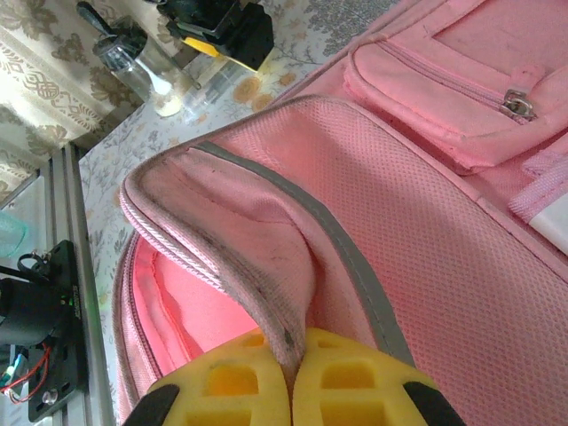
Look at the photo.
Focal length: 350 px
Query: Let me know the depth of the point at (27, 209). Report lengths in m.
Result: It's 0.542 m away.
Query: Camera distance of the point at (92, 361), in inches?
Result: Close to 13.5 in.
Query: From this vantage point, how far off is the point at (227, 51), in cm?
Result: Around 34.6 cm.
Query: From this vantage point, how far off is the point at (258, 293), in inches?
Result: Somewhere near 3.5 in.
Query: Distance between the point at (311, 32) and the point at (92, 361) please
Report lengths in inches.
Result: It's about 17.0 in.
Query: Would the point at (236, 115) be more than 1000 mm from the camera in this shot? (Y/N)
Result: N
